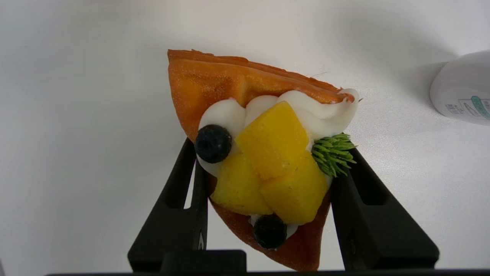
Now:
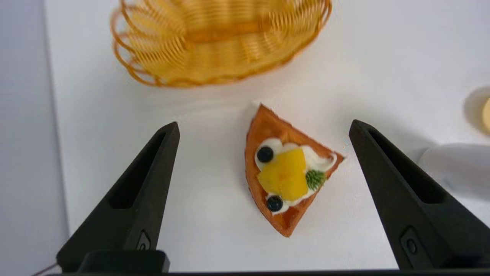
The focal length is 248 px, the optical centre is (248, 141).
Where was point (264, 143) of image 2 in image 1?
moved
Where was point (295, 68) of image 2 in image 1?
out of view
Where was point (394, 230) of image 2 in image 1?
on the gripper
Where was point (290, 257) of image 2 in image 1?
hidden
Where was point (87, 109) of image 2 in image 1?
out of view
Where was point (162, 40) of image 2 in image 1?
out of view
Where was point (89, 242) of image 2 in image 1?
on the gripper
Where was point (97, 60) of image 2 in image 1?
out of view
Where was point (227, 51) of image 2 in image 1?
out of view
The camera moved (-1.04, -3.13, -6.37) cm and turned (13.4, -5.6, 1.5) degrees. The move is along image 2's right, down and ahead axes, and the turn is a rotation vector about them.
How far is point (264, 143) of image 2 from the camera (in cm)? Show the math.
Match in image 1: it moved, so can't triangulate
Depth ≈ 21.2 cm
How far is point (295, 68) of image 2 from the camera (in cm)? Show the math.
Match in image 1: out of view, so can't triangulate
Depth ≈ 25.0 cm
